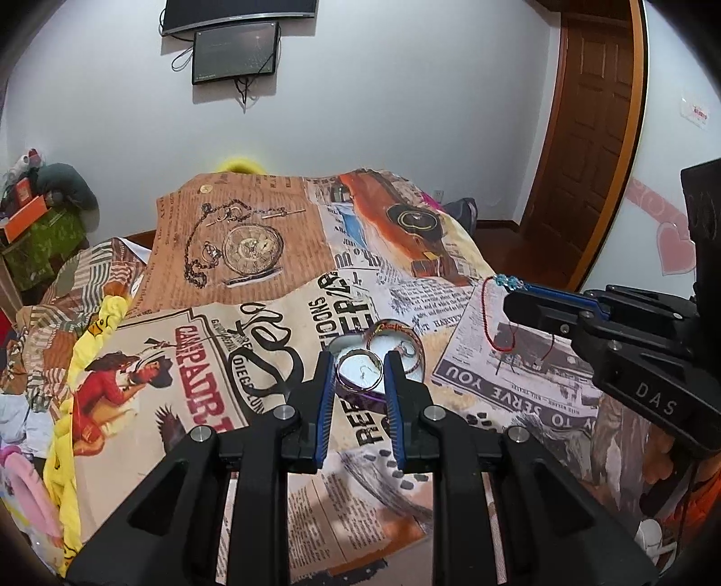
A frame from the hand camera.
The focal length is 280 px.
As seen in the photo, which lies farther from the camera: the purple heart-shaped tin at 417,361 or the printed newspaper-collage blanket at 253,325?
The printed newspaper-collage blanket.

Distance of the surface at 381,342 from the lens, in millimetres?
285 mm.

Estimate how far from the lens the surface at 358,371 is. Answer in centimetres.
25.7 cm.

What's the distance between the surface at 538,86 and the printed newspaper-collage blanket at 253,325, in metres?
2.310 m.

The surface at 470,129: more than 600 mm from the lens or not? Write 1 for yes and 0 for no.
1

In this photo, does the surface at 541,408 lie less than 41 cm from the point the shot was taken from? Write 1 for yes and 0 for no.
1

